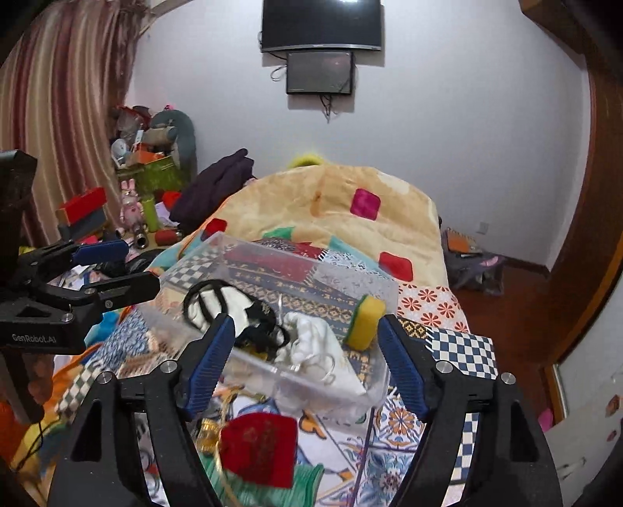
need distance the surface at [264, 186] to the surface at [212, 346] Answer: about 78.0 cm
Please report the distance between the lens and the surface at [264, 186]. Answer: about 80.4 cm
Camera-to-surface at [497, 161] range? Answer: about 109.5 cm
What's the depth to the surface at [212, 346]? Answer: about 8.6 cm
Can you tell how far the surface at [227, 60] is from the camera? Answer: about 117.7 cm
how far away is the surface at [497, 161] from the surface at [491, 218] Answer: about 42.2 cm
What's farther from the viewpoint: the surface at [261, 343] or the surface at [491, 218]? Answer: the surface at [491, 218]
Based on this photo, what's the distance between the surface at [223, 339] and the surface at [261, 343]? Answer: about 12.2 cm
